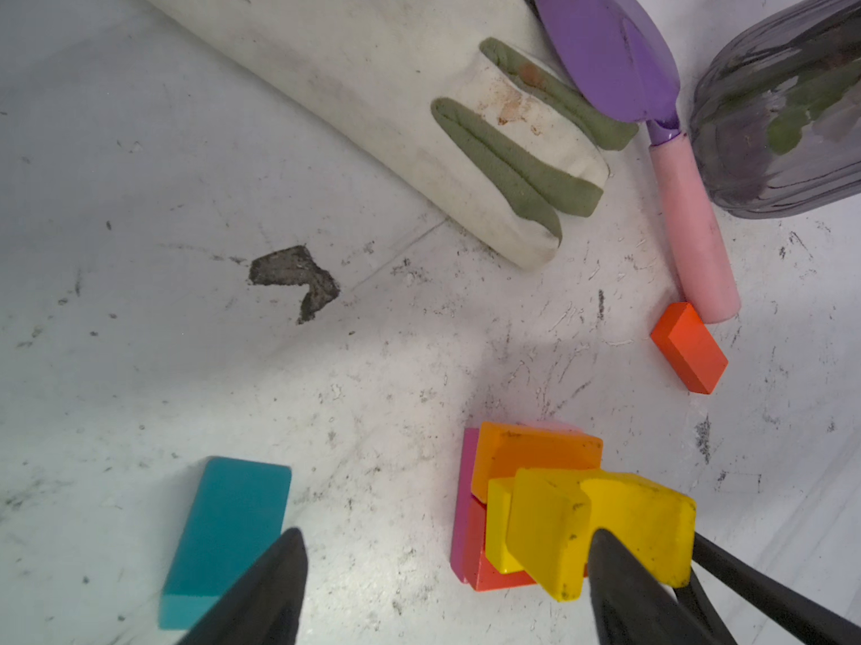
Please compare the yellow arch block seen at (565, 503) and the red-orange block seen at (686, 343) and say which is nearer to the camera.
The yellow arch block.
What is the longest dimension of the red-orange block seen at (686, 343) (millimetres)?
54 mm.
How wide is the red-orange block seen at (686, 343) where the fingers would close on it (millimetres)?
29 mm.
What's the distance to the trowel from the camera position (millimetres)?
173 mm.
